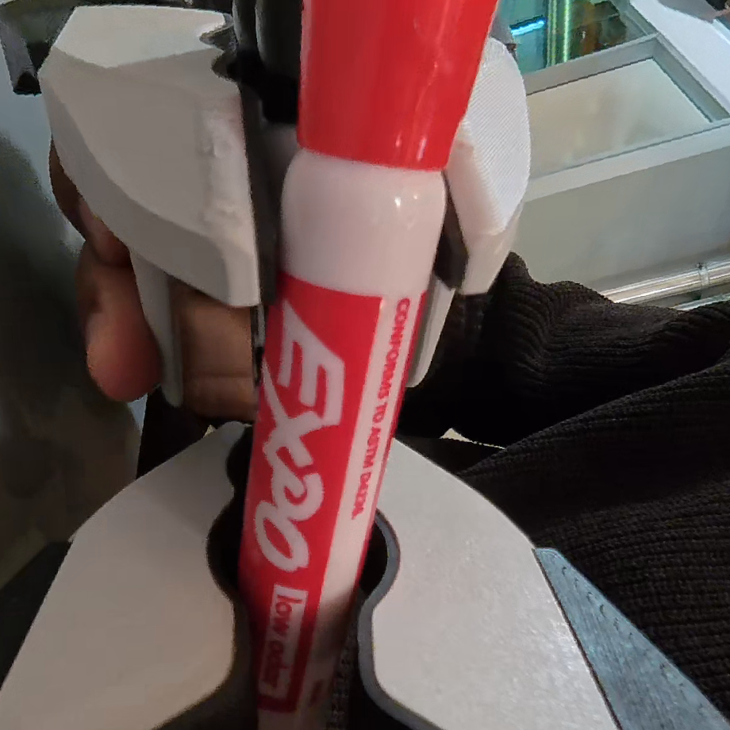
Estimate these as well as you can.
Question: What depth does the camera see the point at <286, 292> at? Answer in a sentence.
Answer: Relative to the camera, the point at <286, 292> sits at a depth of 0.068 meters.

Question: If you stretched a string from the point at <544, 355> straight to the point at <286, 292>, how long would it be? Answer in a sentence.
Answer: A string stretched from the point at <544, 355> to the point at <286, 292> would measure 0.339 meters.

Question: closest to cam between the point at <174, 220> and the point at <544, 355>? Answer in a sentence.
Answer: Of the two, the point at <174, 220> and the point at <544, 355>, the one nearest the camera is the point at <174, 220>.

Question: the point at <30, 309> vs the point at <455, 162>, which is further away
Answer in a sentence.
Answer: Comparing the point at <30, 309> with the point at <455, 162>, the object at greater depth is the point at <30, 309>.

